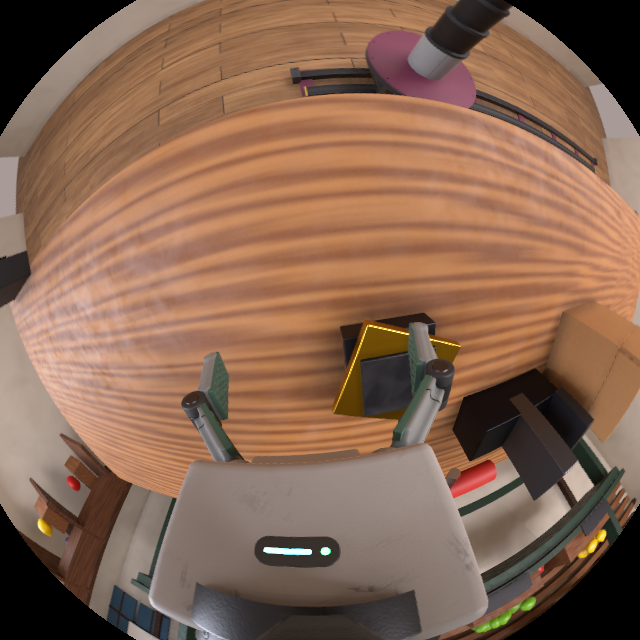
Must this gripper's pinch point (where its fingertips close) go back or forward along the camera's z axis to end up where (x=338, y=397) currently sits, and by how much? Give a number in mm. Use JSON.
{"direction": "forward", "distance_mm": 60}

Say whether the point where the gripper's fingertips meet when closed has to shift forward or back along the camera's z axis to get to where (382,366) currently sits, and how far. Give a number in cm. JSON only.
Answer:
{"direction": "forward", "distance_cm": 3.9}

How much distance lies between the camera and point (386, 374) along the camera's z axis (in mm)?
199

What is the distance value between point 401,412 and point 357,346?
4.22 inches

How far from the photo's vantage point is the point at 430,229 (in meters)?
0.198

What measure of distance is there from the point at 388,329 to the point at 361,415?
106 mm

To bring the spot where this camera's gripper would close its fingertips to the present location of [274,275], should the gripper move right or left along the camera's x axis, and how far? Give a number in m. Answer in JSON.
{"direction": "left", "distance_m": 0.041}

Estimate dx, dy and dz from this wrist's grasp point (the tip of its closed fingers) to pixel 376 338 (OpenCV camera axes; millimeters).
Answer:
(53, -7, 31)

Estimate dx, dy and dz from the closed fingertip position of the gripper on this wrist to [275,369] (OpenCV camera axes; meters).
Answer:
(-0.049, 0.036, 0.104)

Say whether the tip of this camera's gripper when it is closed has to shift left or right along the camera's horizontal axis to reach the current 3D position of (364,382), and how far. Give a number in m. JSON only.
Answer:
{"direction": "right", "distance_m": 0.047}

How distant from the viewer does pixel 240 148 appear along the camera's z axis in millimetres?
161

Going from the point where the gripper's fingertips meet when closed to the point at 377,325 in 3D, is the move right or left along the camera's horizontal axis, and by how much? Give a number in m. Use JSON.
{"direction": "right", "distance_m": 0.053}

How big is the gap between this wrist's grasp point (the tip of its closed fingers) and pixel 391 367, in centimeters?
8.4

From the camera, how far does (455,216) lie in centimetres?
19.1

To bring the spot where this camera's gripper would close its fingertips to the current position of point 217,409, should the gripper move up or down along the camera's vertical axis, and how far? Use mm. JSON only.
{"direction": "down", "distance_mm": 30}

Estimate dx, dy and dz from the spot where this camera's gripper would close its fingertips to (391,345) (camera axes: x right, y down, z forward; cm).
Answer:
(6.8, -0.1, 3.5)

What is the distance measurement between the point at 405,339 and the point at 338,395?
0.288 ft

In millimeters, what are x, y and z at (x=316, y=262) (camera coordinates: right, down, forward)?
(-3, -56, 212)

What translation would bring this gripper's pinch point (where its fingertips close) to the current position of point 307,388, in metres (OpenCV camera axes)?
(-0.011, 0.064, 0.117)

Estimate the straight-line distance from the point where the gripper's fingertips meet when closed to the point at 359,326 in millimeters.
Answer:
87
